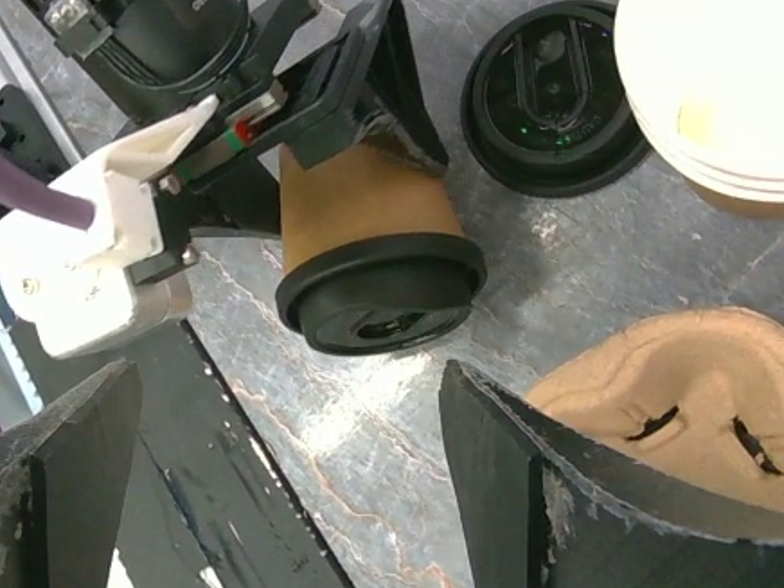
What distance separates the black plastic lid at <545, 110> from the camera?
Approx. 0.305 meters
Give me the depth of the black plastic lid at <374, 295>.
Approx. 0.255 meters
